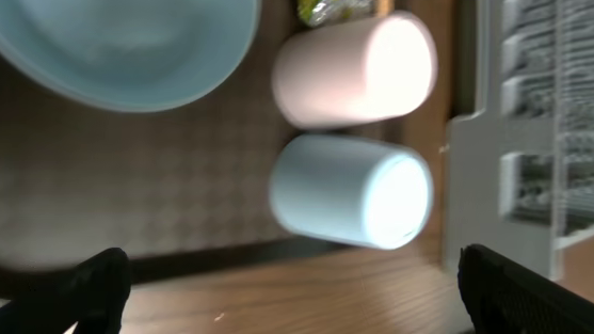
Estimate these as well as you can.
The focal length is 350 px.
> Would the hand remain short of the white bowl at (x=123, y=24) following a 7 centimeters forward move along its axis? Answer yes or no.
Yes.
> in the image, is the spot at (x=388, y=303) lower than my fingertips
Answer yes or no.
Yes.
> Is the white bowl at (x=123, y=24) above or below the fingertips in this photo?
Above.
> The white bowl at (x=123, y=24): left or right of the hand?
Left.
